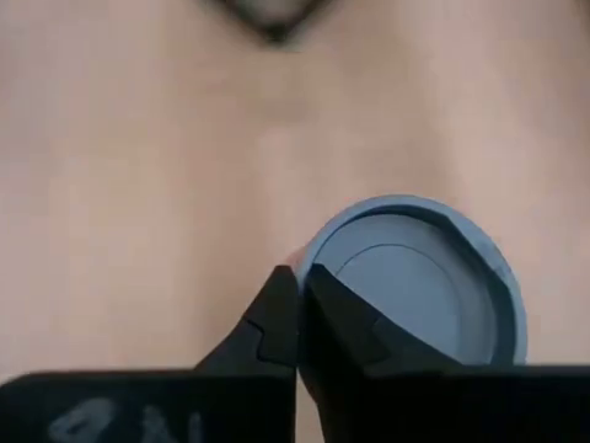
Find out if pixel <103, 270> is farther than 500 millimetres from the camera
nope

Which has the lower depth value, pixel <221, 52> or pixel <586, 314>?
pixel <586, 314>

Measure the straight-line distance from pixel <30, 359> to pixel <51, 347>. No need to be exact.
12 millimetres

